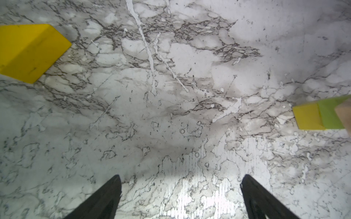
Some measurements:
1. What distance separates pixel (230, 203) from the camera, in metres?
0.142 metres
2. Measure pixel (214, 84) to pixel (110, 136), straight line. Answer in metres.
0.135 metres
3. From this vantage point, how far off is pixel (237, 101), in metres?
0.158 metres
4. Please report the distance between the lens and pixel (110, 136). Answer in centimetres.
13.6 centimetres
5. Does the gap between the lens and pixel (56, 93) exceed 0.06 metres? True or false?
true
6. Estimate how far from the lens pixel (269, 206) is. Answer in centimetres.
6.6 centimetres
